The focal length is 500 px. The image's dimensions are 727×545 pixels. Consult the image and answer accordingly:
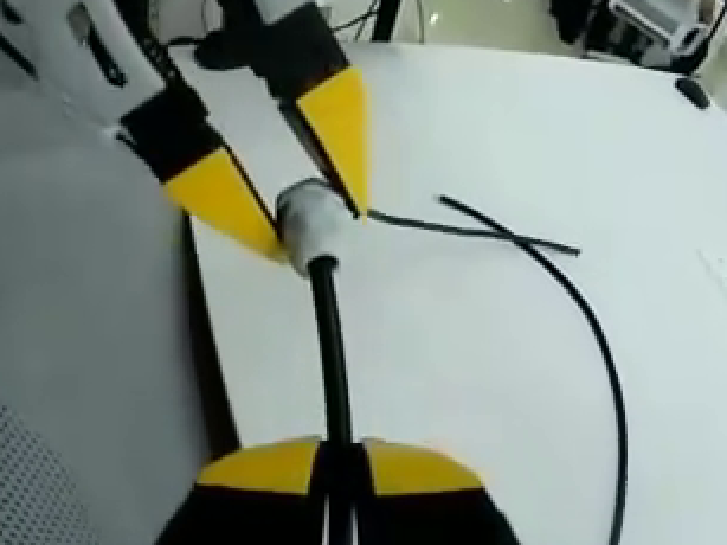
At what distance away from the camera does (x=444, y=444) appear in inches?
12.87

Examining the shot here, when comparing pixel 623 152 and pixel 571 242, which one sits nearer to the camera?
pixel 571 242

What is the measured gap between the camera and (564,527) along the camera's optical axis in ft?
0.99

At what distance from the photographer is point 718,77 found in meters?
3.64

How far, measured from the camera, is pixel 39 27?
0.302 feet

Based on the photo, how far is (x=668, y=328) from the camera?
0.44 meters

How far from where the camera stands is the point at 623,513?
31.3 centimetres

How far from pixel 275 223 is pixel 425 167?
1.244 feet

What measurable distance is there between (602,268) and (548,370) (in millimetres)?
154

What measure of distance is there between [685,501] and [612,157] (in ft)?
1.52

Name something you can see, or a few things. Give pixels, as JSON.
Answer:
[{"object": "black cable", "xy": [327, 361]}]

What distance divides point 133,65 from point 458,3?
3.58 meters

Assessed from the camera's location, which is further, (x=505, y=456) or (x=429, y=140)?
(x=429, y=140)

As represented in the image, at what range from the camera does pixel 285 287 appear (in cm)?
37.5

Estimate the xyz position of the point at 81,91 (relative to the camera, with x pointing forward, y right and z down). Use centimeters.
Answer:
(10.7, -7.2, -4.5)

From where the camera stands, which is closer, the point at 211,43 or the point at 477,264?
the point at 477,264

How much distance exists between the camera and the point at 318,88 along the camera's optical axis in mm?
134

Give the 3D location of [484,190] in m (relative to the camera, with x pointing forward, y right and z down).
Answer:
(0.504, 0.126, -0.083)
